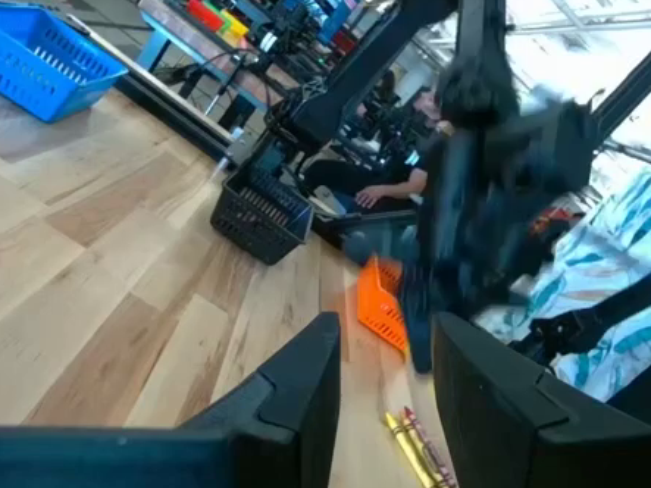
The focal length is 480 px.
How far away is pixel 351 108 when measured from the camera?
0.68 metres

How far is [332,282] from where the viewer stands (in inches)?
25.73

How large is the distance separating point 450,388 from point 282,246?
1.519 ft

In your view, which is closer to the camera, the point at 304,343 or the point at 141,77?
the point at 304,343

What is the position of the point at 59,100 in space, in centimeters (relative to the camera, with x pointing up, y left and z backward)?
(13.8, 25.5, -47.0)

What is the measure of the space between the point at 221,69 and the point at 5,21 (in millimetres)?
1259

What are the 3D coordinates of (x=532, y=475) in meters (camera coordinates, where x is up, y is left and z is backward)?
(-0.030, -0.027, -0.059)

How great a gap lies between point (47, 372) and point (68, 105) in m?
0.33

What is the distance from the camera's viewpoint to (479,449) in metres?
0.07

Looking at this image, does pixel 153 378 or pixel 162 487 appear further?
pixel 153 378

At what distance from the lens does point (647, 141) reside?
3001mm

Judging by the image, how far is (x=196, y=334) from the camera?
384 mm

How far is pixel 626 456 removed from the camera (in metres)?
0.04

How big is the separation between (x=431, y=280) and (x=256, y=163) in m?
0.39

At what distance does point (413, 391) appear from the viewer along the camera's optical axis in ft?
1.81

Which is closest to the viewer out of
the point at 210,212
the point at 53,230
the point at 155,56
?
the point at 53,230

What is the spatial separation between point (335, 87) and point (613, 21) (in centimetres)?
384.7

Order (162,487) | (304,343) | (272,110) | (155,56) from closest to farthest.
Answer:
(162,487) → (304,343) → (272,110) → (155,56)

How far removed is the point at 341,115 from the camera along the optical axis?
0.68m

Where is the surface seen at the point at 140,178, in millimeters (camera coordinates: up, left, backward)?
(71, 202, -531)

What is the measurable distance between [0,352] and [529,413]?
0.29 meters

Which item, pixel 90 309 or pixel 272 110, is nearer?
pixel 90 309

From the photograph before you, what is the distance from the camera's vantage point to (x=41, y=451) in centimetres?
3.4
